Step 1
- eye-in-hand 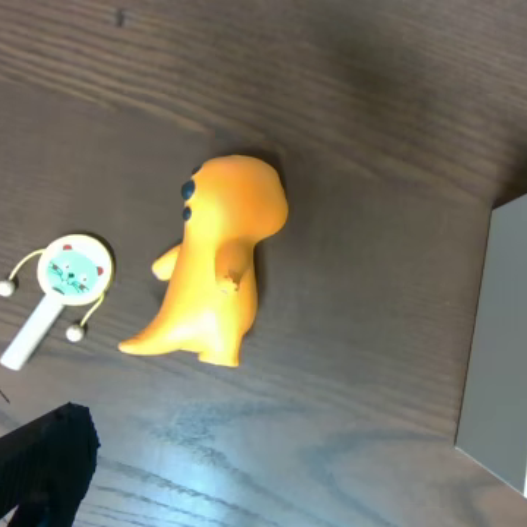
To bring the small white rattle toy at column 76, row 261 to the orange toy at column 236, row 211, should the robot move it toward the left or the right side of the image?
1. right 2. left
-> 1. right
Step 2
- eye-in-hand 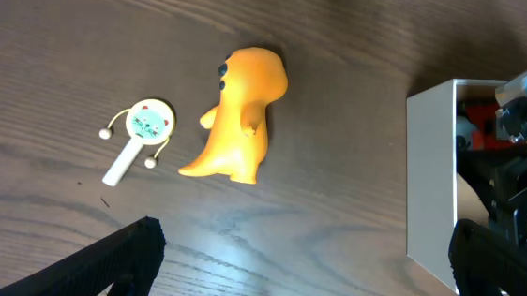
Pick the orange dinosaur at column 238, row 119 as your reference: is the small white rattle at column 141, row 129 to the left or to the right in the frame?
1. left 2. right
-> 1. left
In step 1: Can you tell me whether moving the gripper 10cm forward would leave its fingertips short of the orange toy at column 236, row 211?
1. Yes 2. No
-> 1. Yes
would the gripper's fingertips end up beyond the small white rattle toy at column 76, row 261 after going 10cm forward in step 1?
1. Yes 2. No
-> 2. No
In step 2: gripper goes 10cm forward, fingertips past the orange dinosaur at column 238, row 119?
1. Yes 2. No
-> 2. No
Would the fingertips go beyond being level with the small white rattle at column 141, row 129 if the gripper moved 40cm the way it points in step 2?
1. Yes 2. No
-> 1. Yes
